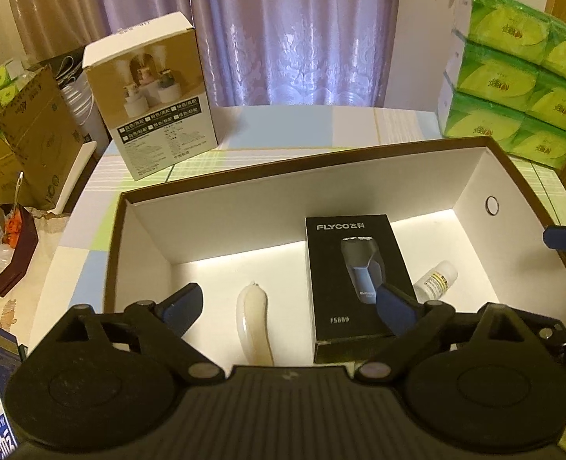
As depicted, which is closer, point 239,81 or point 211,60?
point 211,60

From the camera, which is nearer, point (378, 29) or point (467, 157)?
point (467, 157)

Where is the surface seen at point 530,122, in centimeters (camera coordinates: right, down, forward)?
(38.9, -16.3, 31.2)

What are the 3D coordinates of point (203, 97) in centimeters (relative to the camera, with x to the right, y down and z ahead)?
(-10.1, -16.5, 33.0)

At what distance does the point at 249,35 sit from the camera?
1042 mm

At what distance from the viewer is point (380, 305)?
13.4cm

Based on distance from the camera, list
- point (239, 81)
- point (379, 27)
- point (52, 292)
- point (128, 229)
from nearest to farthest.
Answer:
point (128, 229) → point (52, 292) → point (379, 27) → point (239, 81)

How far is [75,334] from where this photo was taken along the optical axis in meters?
0.07

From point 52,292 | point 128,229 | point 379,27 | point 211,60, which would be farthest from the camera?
point 211,60

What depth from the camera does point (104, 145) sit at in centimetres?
122.2

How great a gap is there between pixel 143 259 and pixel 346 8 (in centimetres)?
118.7

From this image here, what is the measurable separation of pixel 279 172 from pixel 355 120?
0.27 meters

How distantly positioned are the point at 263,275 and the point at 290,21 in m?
1.14

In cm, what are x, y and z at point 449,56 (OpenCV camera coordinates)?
(26.0, -26.7, 34.1)

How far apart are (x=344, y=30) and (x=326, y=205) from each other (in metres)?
1.10

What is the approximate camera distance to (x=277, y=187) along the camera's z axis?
230 millimetres

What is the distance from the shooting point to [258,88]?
1269mm

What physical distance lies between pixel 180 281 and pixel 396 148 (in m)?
0.24

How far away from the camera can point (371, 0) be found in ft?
2.78

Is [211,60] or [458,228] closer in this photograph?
[458,228]

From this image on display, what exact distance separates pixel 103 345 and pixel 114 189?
0.37 metres

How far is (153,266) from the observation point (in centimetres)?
24.5

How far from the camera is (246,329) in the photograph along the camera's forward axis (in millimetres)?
250
